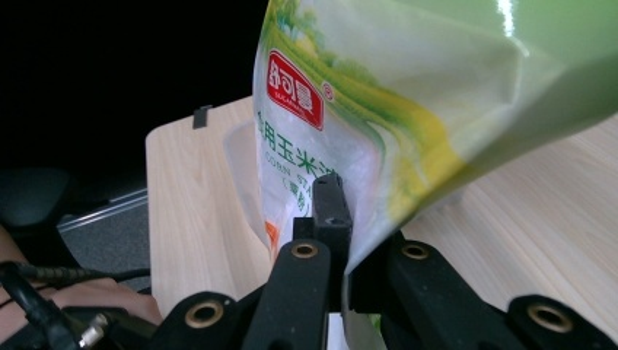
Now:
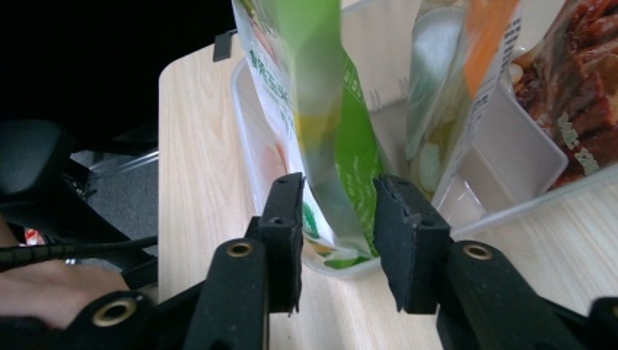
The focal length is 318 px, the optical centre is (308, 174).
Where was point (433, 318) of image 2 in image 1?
hidden
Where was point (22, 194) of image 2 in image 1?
[32, 227]
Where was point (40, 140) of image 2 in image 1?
[51, 183]
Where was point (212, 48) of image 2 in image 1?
[191, 119]
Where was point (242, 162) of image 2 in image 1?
[218, 201]
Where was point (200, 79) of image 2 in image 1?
[182, 141]
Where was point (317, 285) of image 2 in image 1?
hidden
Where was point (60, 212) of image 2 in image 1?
[41, 249]
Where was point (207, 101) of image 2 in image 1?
[188, 157]
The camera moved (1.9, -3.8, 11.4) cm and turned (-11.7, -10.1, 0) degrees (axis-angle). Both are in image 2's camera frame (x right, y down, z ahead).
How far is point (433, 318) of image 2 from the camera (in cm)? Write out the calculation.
Same point in image 1: hidden, so can't triangulate
Estimated depth ≈ 19.0 cm
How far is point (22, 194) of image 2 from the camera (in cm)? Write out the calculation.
Same point in image 1: (32, 227)
Lens distortion: small
With the camera's turn undone = (32, 227) rotated by (11.7, 10.1, 0) degrees = (120, 159)
Disparity in x = 120 − 22 = 98 px
Pixels from centre = 120 − 308 = -188 px
Depth = (focal length × move right − pixels from centre × move ahead) / disparity = (318 × 1.9 − (-188) × 11.4) / 98 = (604.2 − (-2143.2)) / 98 = 2747.4 / 98 = 28.0 cm
